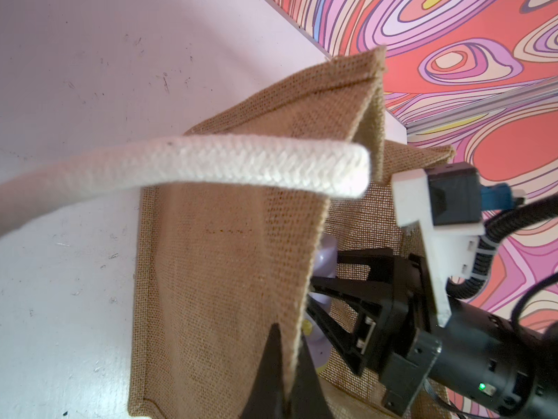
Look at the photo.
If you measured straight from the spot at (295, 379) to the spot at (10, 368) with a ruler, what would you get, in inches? 9.6 in.
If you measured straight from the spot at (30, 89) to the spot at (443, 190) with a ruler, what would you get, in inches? 12.8 in.
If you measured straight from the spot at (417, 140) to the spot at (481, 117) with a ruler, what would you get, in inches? 7.4 in.
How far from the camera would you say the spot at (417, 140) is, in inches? 34.1 in.
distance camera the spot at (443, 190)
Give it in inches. 5.7 in.
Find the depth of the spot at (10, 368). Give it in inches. 7.1 in.
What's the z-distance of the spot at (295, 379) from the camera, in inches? 2.6 in.
